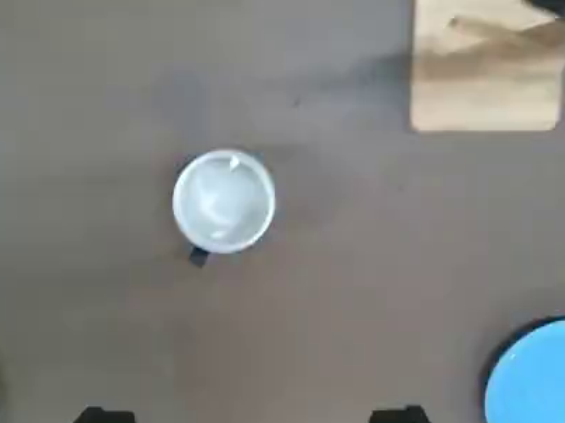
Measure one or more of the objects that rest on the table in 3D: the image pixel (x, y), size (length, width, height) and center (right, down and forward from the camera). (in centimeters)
- white mug: [225, 200], [10.5, 10.0, 7.7], [-5.7, -1.0, 56.6] cm

